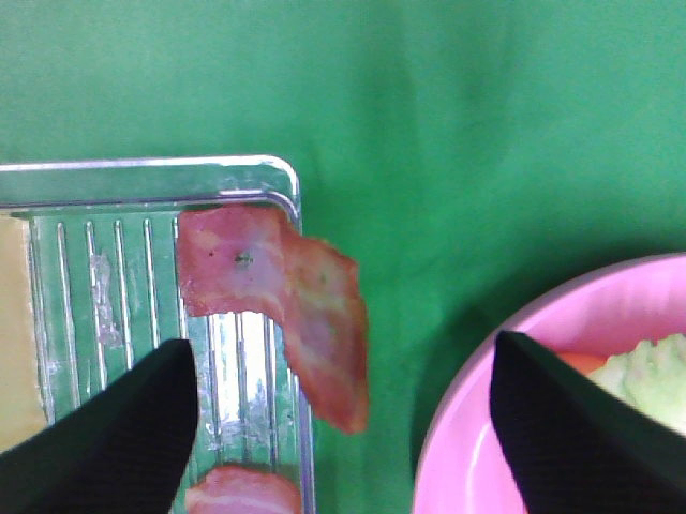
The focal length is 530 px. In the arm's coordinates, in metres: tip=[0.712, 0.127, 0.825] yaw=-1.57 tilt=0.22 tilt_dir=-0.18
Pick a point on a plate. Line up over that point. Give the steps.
Plate: at (623, 304)
Going straight down, the gripper lands at: (340, 372)
Error right in the image: about 0.114 m
Error up in the image: about -0.007 m (measured in the arm's xy plane; from this camera angle, the point appears above the landing spot)
Image right, in the arm's axes = (cos(yaw), sin(yaw)) = (cos(-1.57), sin(-1.57)) = (0.001, -1.000)
Image up, in the arm's axes = (-sin(yaw), cos(yaw)) = (1.000, 0.001)
Move = error right * image right + error up * image up = 0.114 * (0.001, -1.000) + (-0.007) * (1.000, 0.001) = (-0.007, -0.114) m
Target = tip + move = (0.712, 0.127) + (-0.007, -0.114) = (0.705, 0.013) m
Distance to move = sqrt((-0.007)^2 + (-0.114)^2) = 0.114 m
Lined up already (within 0.02 m)? 0.114 >= 0.02, so no
